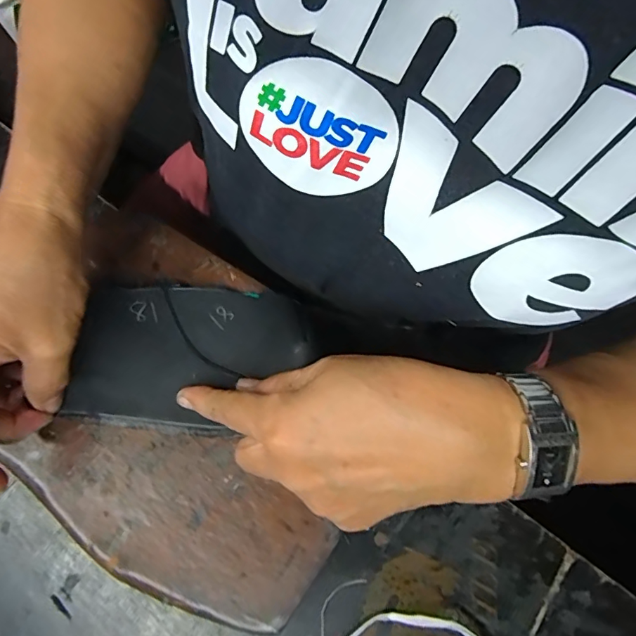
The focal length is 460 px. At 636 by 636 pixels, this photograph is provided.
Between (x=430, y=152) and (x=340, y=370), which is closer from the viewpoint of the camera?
(x=430, y=152)

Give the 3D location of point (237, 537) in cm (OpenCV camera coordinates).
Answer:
(-4.4, 11.8, 25.9)

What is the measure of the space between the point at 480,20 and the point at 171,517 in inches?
10.66

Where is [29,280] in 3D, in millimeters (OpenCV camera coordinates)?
(-137, -18, 210)

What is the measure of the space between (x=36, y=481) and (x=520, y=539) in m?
0.277

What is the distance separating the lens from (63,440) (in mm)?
272

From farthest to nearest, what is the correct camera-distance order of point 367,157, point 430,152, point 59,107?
1. point 59,107
2. point 367,157
3. point 430,152

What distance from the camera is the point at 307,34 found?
163mm

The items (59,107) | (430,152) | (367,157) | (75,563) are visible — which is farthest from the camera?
(75,563)

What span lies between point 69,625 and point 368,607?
0.164m

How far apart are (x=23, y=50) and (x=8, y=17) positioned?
15.42 inches

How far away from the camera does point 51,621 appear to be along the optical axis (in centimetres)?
26.4

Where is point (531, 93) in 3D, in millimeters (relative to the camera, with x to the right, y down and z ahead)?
(69, -72, 147)

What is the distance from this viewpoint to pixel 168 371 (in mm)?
278

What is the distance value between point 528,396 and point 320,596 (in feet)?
0.534

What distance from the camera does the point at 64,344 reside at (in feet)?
0.749

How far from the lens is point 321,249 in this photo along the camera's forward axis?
26.1 cm

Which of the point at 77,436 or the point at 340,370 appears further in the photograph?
the point at 77,436

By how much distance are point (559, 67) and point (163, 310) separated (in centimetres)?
23.6

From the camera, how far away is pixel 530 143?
154 mm

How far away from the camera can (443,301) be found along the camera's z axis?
9.22 inches

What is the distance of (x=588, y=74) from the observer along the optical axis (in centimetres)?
13.4

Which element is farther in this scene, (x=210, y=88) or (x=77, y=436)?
(x=77, y=436)
